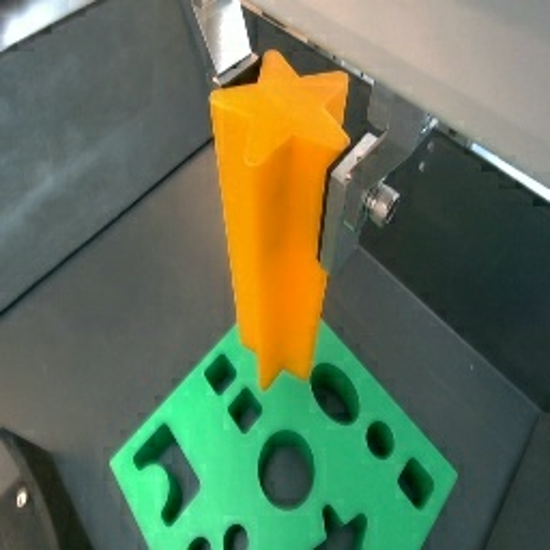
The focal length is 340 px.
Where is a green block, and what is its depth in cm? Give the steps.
Location: (372, 469)
Endpoints: (132, 437), (424, 437)
Apparent size = 424 - 132 = 292 px
True size ≈ 27.1 cm
Depth = focal length · true size / apparent size = 340 · 27.1 / 292 = 31.6 cm
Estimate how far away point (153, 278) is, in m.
0.44
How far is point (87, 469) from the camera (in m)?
0.35
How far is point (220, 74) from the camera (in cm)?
12.5
